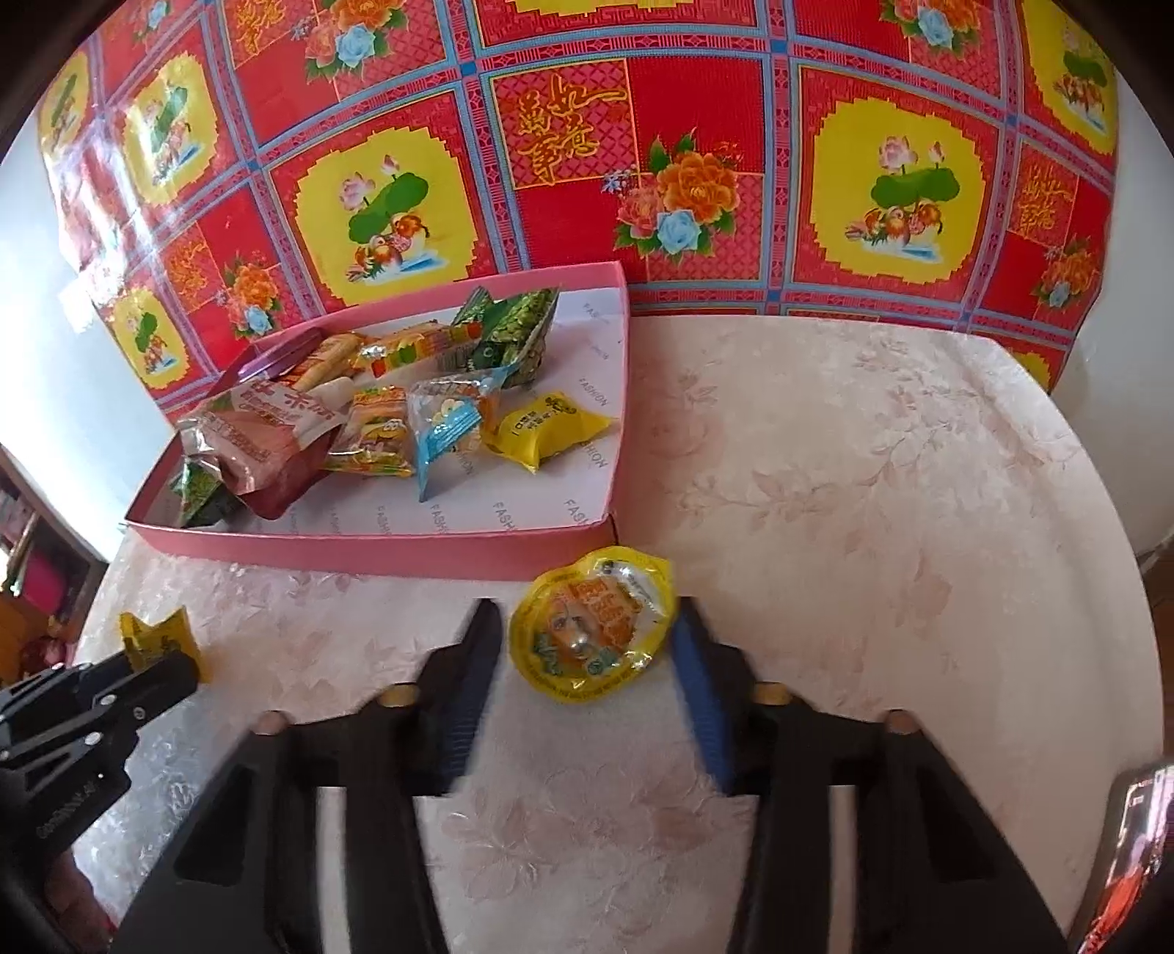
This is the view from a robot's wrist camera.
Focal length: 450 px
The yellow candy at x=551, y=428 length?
39 millimeters

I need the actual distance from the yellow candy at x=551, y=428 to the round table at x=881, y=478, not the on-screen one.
130 millimeters

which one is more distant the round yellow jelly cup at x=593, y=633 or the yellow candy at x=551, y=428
The yellow candy

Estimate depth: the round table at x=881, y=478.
149 millimeters

